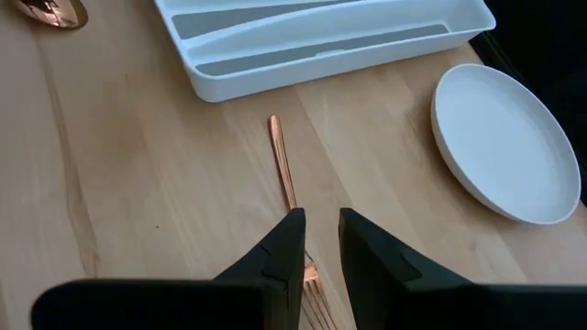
Is the robot's tool lined up with the slim copper handle at (276, 133), allowing 1 cm of error? Answer in JSON. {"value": false}
The utensil at (60, 13), left of the hand or right of it? Answer in JSON. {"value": "left"}
how far is the utensil at (60, 13) in front of gripper along the direction its pointing
Report lengths in centimetres. Answer in JSON. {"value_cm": 17.4}
How far forward must the end effector still travel before its fingertips draw level with the slim copper handle at (276, 133) (centimetres)? Answer in JSON. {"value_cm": 15.8}
